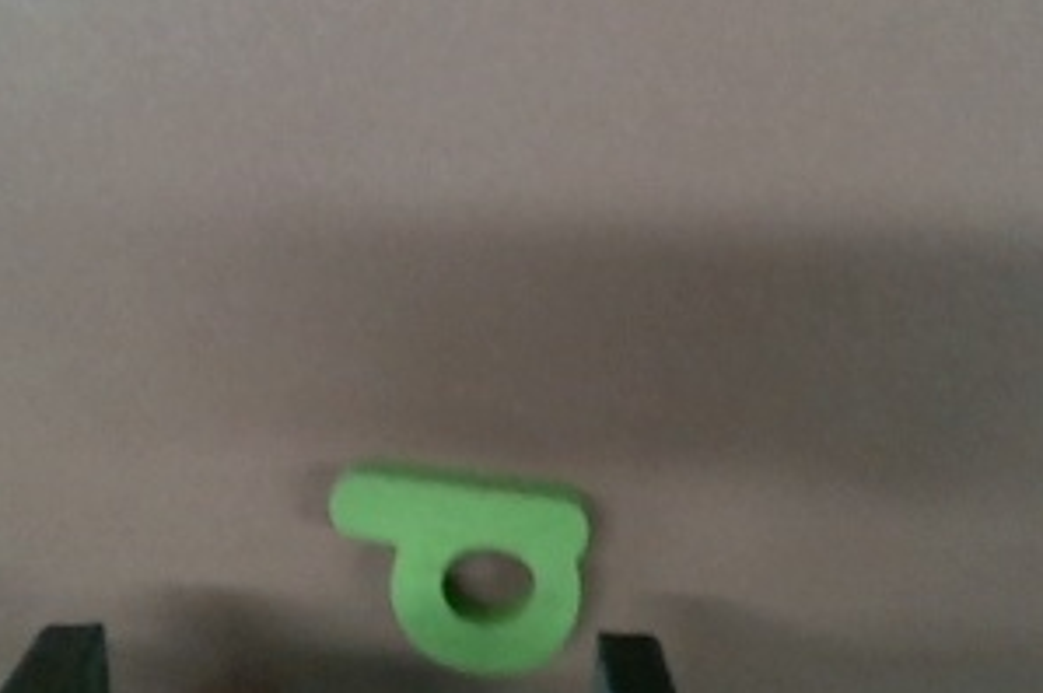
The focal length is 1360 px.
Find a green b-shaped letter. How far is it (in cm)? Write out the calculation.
Position in the image: (432, 516)
Endpoints: (441, 662), (465, 475)
Size in the image = √((465 - 441)² + (662 - 475)²) = 189 px
Real size ≈ 2.4 cm
Depth = focal length × real size / size in the image = 1360 × 2.4 / 189 = 17.3 cm
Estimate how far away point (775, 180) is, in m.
0.169
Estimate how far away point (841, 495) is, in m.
0.174
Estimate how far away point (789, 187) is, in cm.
16.9
